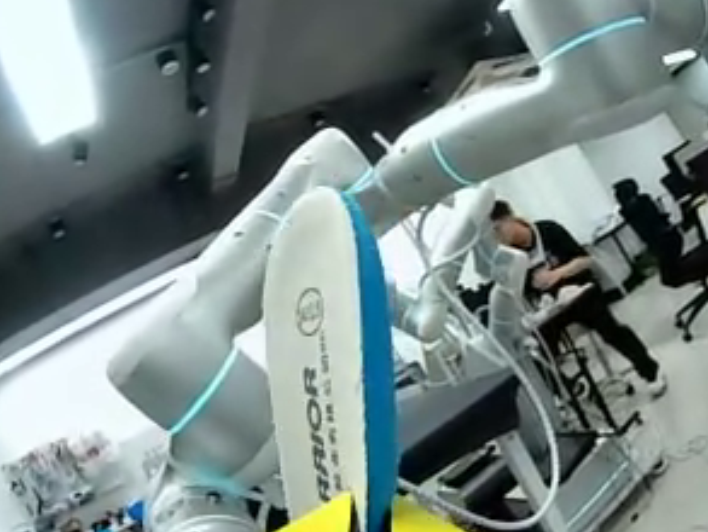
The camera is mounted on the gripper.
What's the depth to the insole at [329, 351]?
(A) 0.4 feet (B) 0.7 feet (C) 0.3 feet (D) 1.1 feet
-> (A) 0.4 feet
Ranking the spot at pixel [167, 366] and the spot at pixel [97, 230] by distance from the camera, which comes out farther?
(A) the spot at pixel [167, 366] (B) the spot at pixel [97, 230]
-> (B) the spot at pixel [97, 230]
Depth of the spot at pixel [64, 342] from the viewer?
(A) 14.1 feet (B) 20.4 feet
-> (A) 14.1 feet
